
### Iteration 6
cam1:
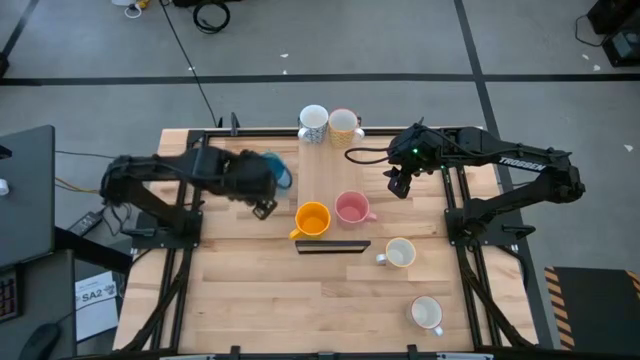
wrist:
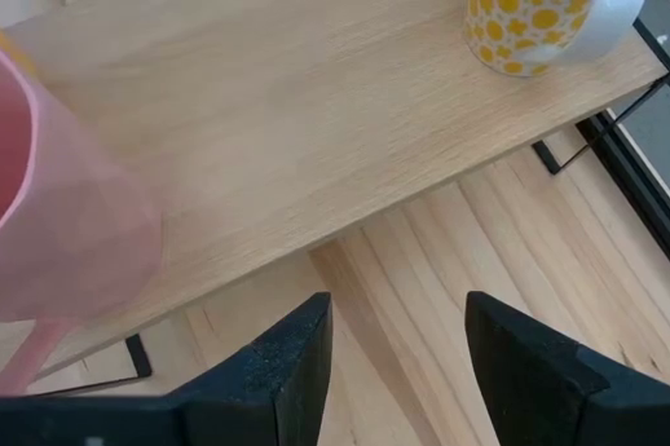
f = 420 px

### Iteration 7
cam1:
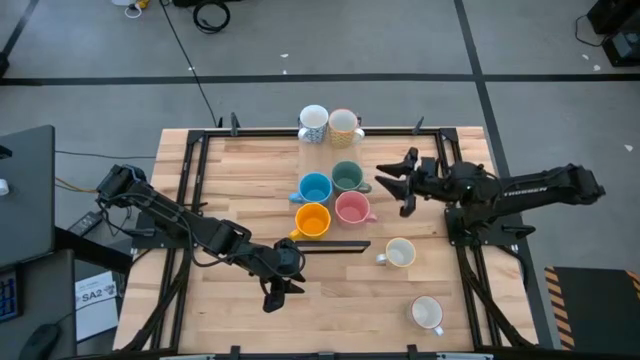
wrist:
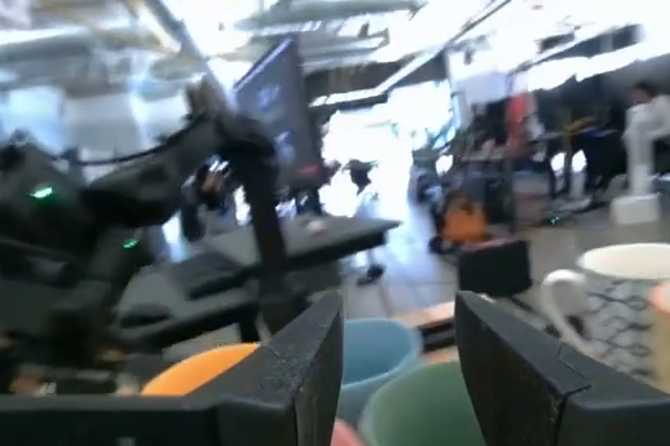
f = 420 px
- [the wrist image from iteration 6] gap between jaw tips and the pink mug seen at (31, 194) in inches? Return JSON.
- {"value_in": 4.2}
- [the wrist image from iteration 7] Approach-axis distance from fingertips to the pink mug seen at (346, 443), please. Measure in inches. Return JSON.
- {"value_in": 1.8}
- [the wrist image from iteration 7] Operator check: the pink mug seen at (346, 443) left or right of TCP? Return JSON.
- {"value": "left"}
